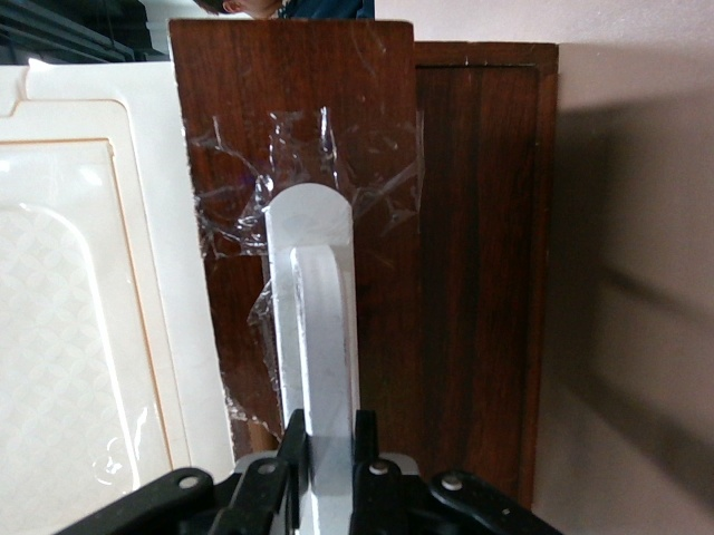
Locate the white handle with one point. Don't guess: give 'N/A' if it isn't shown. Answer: x=318, y=302
